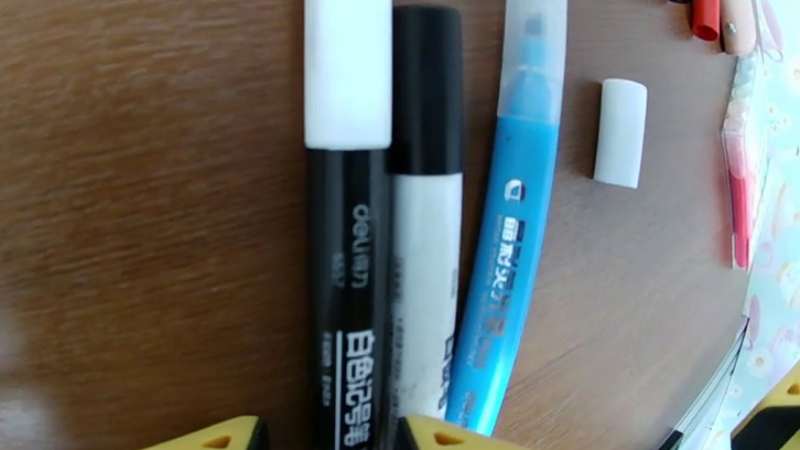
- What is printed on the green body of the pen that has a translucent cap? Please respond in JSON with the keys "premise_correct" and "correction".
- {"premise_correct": false, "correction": "The body of the pen with the translucent cap is blue, not green; it bears pale printed characters and a small logo."}
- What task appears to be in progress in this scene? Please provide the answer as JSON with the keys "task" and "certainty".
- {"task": "The gripper appears to be positioned to pick up or arrange the writing instruments on the table.", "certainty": "The exact goal cannot be confirmed from a single image."}
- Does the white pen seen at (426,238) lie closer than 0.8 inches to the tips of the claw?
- no
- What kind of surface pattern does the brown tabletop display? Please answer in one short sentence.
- The brown tabletop displays a streaked wood-grain pattern.
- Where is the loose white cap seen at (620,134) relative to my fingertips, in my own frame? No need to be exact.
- Shift 3 inches right, 2 inches up and 2 inches forward.
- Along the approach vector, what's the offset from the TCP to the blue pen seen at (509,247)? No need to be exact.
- Still 1 inch.
